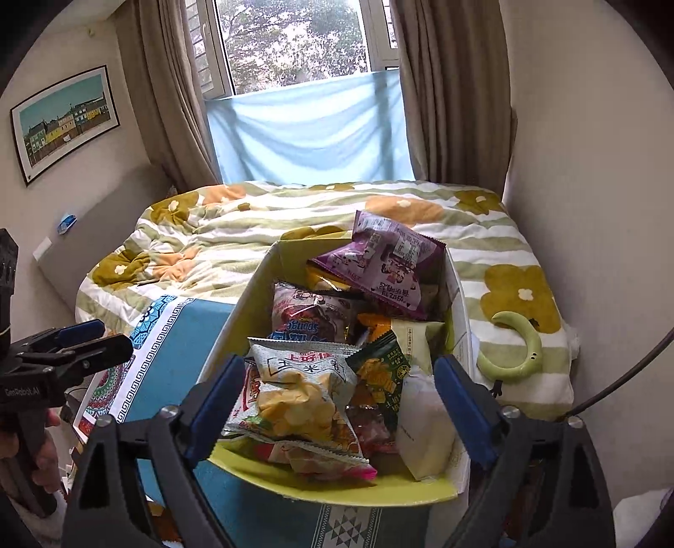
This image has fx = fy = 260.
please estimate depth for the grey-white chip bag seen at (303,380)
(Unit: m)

about 0.179 m

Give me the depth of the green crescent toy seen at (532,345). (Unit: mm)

about 464 mm

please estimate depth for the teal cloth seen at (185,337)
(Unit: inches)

about 17.2 in

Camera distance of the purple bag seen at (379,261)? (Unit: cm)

about 27.0 cm

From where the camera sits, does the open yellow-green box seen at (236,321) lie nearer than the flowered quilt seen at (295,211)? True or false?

true

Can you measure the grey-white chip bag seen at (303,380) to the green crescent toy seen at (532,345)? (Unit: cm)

about 56.3 cm

